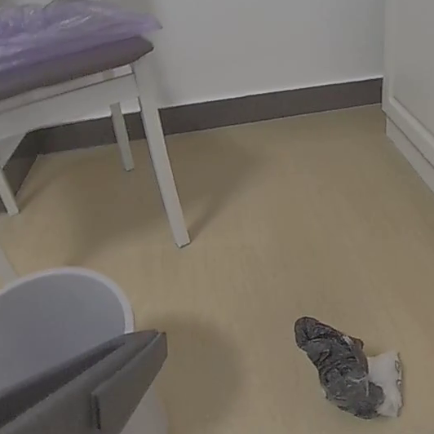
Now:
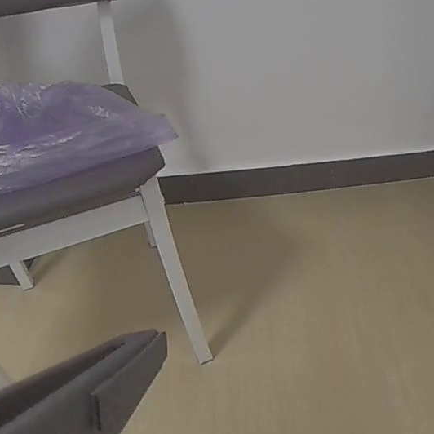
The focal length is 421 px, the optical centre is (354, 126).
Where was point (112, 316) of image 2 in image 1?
[96, 225]
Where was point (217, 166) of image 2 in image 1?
[183, 100]
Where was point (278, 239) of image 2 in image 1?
[239, 155]
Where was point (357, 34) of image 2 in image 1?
out of view
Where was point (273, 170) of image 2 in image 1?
[231, 101]
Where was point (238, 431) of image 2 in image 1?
[217, 292]
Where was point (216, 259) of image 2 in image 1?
[186, 174]
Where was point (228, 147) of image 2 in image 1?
[190, 81]
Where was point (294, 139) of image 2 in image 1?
[248, 71]
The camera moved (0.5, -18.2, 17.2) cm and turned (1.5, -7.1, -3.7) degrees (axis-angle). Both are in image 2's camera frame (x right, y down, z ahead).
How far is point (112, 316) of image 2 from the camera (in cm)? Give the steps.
Match in image 1: (96, 225)
Lens distortion: too large to triangulate
Depth by eye ≈ 76.1 cm
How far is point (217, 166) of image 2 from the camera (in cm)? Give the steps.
Match in image 1: (183, 100)
Lens distortion: too large to triangulate
Depth by eye ≈ 109.9 cm
